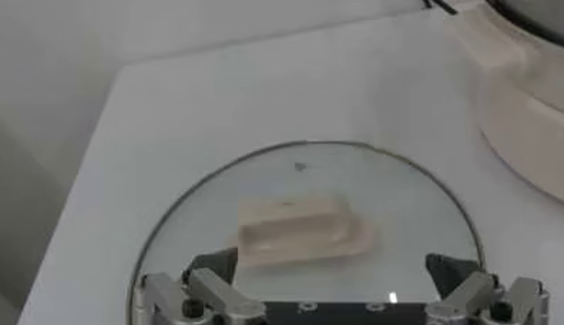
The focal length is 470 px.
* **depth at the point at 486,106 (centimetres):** 41.5
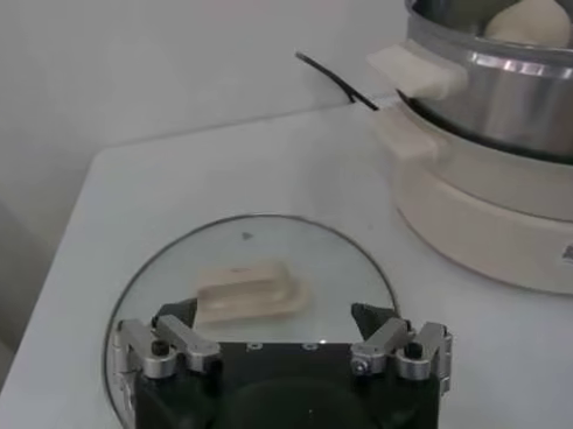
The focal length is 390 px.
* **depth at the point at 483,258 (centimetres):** 37.0
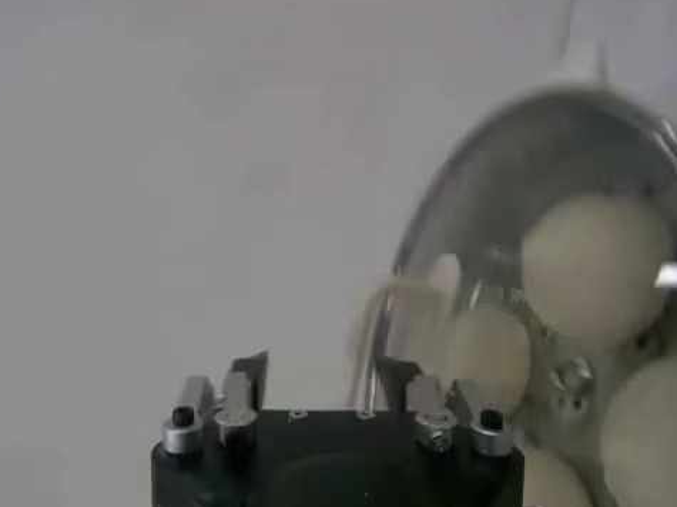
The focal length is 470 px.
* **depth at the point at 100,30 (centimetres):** 49.8
